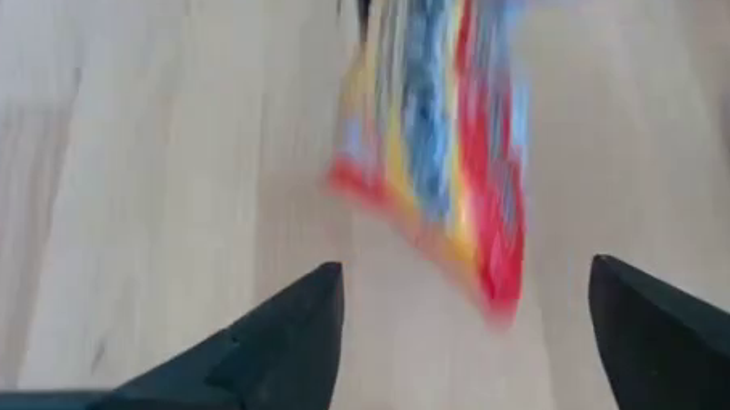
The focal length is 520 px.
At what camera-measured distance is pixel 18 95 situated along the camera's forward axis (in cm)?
28.1

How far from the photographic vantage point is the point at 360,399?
23.5 centimetres

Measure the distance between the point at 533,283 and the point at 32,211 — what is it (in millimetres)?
245

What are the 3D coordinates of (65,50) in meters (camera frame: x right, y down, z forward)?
(-0.161, -0.084, 0.294)

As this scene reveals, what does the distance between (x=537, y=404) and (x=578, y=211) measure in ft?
0.354

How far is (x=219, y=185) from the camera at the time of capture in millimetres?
270

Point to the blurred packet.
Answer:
(446, 123)

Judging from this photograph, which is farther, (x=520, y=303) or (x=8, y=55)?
(x=8, y=55)

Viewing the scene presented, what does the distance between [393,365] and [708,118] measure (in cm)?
26.1

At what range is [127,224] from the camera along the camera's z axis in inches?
10.16

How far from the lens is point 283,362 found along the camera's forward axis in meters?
0.069

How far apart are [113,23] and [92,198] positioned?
4.28 inches

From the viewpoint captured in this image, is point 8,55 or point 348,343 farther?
point 8,55

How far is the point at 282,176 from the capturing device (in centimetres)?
27.6

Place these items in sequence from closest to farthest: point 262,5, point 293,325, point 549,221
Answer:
1. point 293,325
2. point 549,221
3. point 262,5

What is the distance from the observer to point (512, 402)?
239 mm

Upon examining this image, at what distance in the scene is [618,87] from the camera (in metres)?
0.322

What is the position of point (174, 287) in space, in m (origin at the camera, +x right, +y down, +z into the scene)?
(-0.087, 0.038, 0.248)
